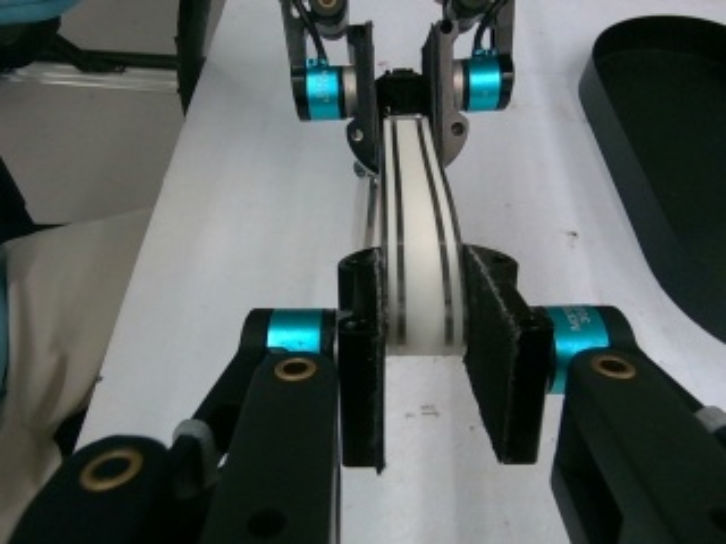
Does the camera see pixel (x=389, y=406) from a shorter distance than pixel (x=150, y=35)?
yep

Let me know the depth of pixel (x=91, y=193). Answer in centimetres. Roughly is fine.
132 cm

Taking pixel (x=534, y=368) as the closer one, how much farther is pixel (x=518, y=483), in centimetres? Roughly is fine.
14 cm

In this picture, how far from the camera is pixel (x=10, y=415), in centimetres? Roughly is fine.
39 cm

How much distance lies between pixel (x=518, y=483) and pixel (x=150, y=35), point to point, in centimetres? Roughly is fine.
200 cm

